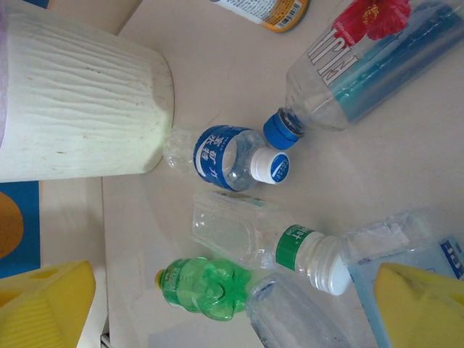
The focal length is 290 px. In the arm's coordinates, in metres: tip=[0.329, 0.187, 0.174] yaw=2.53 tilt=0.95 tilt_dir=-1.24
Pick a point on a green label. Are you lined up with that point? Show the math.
Green label: at (292, 238)
Going straight down, the gripper lands at: (373, 236)
Error right in the image ≈ -0.067 m
Error up in the image ≈ -0.013 m
Image right, in the arm's axes = (cos(yaw), sin(yaw)) = (cos(2.53), sin(2.53)) = (-0.819, 0.574)
Image up, in the arm's axes = (-sin(yaw), cos(yaw)) = (-0.574, -0.819)
Move = error right × image right + error up × image up = -0.067 × (-0.819, 0.574) + (-0.013) × (-0.574, -0.819) = (0.062, -0.028) m
Goal = tip + move = (0.329, 0.187) + (0.062, -0.028) = (0.391, 0.159) m
Distance to move = √(0.062² + (-0.028)²) = 0.068 m
Lined up (within 0.02 m)? 0.068 ≥ 0.02, so no
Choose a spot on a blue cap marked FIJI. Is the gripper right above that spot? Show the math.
Blue cap marked FIJI: at (283, 128)
Going straight down, the gripper lands at: (373, 236)
Error right in the image ≈ -0.075 m
Error up in the image ≈ 0.074 m
Image right, in the arm's axes = (cos(yaw), sin(yaw)) = (cos(2.53), sin(2.53)) = (-0.819, 0.574)
Image up, in the arm's axes = (-sin(yaw), cos(yaw)) = (-0.574, -0.819)
Move = error right × image right + error up × image up = -0.075 × (-0.819, 0.574) + 0.074 × (-0.574, -0.819) = (0.019, -0.104) m
Goal = tip + move = (0.329, 0.187) + (0.019, -0.104) = (0.348, 0.083) m
Distance to move = √(0.019² + (-0.104)²) = 0.106 m
Lined up (within 0.02 m)? 0.106 ≥ 0.02, so no
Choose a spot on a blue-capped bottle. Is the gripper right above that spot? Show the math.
Blue-capped bottle: at (229, 156)
Going straight down, the gripper lands at: (373, 236)
Error right in the image ≈ -0.125 m
Error up in the image ≈ 0.054 m
Image right, in the arm's axes = (cos(yaw), sin(yaw)) = (cos(2.53), sin(2.53)) = (-0.819, 0.574)
Image up, in the arm's axes = (-sin(yaw), cos(yaw)) = (-0.574, -0.819)
Move = error right × image right + error up × image up = -0.125 × (-0.819, 0.574) + 0.054 × (-0.574, -0.819) = (0.071, -0.116) m
Goal = tip + move = (0.329, 0.187) + (0.071, -0.116) = (0.400, 0.071) m
Distance to move = √(0.071² + (-0.116)²) = 0.136 m
Lined up (within 0.02 m)? 0.136 ≥ 0.02, so no
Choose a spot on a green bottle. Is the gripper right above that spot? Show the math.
Green bottle: at (199, 286)
Going straight down, the gripper lands at: (373, 236)
Error right in the image ≈ -0.180 m
Error up in the image ≈ -0.078 m
Image right, in the arm's axes = (cos(yaw), sin(yaw)) = (cos(2.53), sin(2.53)) = (-0.819, 0.574)
Image up, in the arm's axes = (-sin(yaw), cos(yaw)) = (-0.574, -0.819)
Move = error right × image right + error up × image up = -0.180 × (-0.819, 0.574) + (-0.078) × (-0.574, -0.819) = (0.192, -0.039) m
Goal = tip + move = (0.329, 0.187) + (0.192, -0.039) = (0.521, 0.148) m
Distance to move = √(0.192² + (-0.039)²) = 0.196 m
Lined up (within 0.02 m)? 0.196 ≥ 0.02, so no
